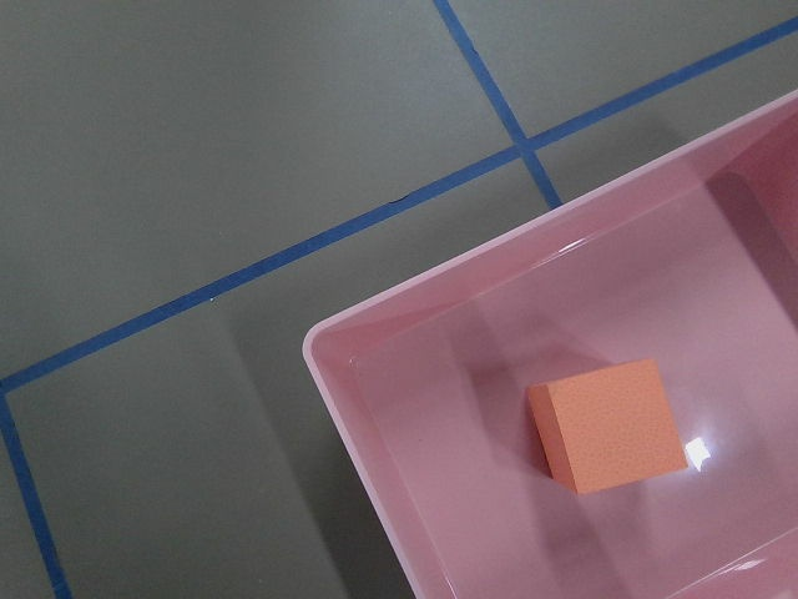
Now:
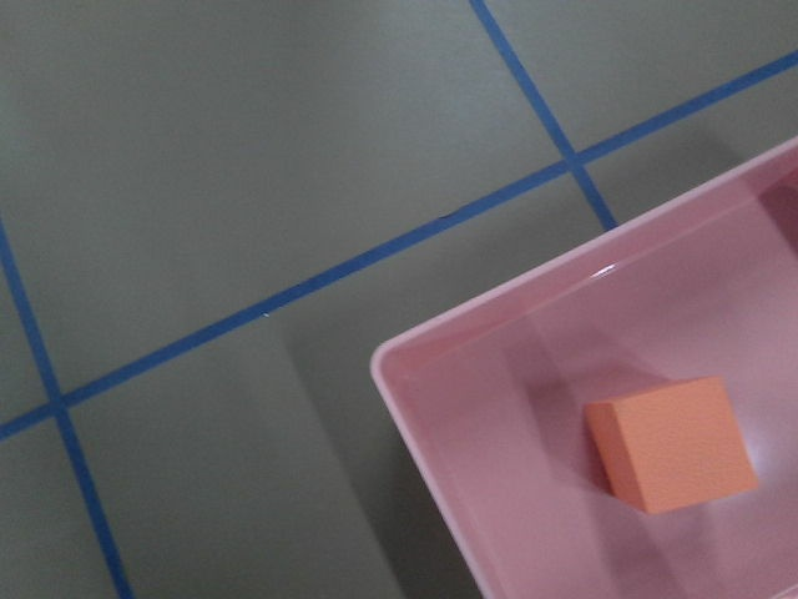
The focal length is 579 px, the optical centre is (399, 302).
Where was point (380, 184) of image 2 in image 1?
[330, 166]
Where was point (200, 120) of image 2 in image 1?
[149, 99]
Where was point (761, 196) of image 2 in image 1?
[708, 182]
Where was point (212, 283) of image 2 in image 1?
[158, 264]
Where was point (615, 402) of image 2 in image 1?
[550, 383]
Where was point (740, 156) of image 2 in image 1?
[687, 144]
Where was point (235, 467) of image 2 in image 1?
[177, 448]
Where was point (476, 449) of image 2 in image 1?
[419, 432]
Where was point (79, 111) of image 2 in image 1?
[26, 88]
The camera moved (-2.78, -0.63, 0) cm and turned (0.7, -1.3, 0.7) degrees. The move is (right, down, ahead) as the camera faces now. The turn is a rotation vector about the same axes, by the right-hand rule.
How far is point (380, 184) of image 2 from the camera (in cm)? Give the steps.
In image 1: (330, 166)
Lens distortion: small
Corrected for the turn = (330, 166) rotated by (-0.7, 1.3, -0.7) degrees = (342, 175)
Disparity in x = 342 - 380 = -38 px
Pixels from centre = 342 - 399 = -57 px
Depth = (focal length · move right - pixels from centre · move ahead) / disparity = (579 · (-2.78) - (-57) · 0) / (-38) = (-1609.62 - 0) / (-38) = -1609.62 / (-38) = 42.4 cm
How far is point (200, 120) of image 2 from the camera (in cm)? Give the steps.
In image 1: (149, 99)
Lens distortion: small
Corrected for the turn = (149, 99) rotated by (-0.7, 1.3, -0.7) degrees = (163, 112)
Disparity in x = 163 - 200 = -37 px
Pixels from centre = 163 - 399 = -236 px
Depth = (focal length · move right - pixels from centre · move ahead) / disparity = (579 · (-2.78) - (-236) · 0) / (-37) = (-1609.62 - 0) / (-37) = -1609.62 / (-37) = 43.5 cm
